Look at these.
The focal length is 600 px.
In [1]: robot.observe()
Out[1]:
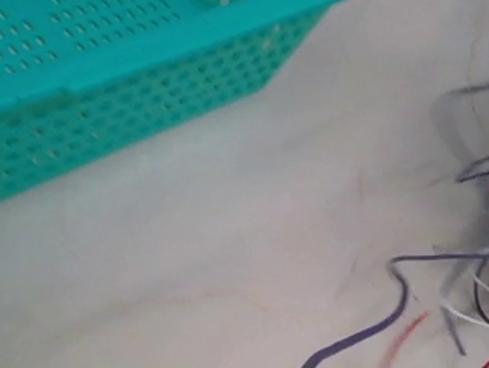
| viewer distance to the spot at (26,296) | 0.253 m |
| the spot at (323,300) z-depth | 0.291 m |
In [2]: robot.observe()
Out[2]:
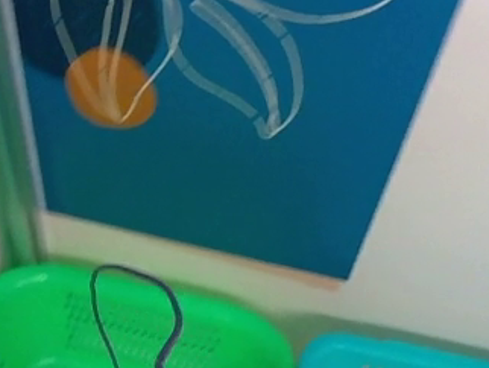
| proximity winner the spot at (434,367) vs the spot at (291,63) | The spot at (291,63) |
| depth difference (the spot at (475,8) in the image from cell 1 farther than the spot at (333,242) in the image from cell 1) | 0.179 m |
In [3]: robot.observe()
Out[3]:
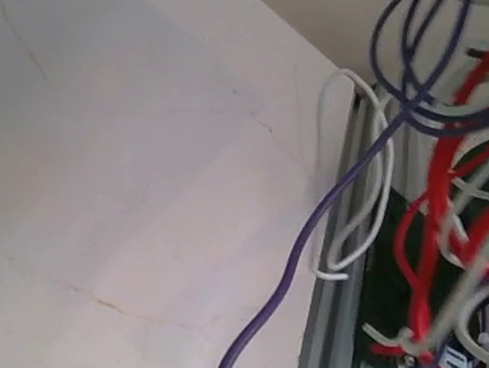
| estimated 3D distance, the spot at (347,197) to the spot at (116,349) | 0.284 m |
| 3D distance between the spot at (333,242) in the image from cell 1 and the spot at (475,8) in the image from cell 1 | 0.279 m |
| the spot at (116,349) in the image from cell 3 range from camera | 0.279 m |
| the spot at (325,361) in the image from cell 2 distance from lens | 0.443 m |
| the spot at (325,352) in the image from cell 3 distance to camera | 0.376 m |
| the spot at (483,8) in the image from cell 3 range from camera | 0.662 m |
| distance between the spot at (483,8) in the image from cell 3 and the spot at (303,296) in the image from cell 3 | 0.427 m |
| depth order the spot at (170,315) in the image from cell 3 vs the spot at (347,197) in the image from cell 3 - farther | The spot at (347,197) in the image from cell 3 |
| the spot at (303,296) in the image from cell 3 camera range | 0.393 m |
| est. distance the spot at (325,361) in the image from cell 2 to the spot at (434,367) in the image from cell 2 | 0.082 m |
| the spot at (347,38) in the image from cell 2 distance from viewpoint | 0.337 m |
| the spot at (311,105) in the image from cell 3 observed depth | 0.562 m |
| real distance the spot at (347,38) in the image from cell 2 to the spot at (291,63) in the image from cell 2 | 0.034 m |
